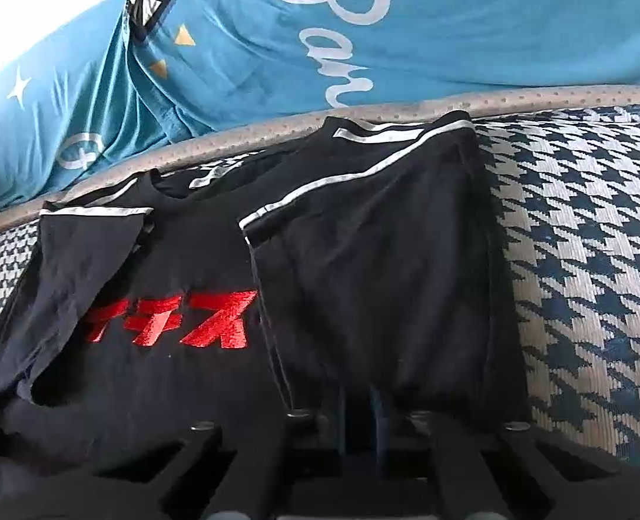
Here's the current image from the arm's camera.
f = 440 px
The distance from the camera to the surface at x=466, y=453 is 72 millimetres.
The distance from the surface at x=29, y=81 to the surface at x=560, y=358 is 533 millimetres.
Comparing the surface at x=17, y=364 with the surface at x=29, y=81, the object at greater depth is the surface at x=29, y=81.
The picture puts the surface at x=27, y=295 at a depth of 284 millimetres.
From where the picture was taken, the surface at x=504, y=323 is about 157 millimetres away.
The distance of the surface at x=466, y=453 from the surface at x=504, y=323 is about 96 millimetres.
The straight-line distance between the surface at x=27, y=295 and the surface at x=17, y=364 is 71 millimetres.
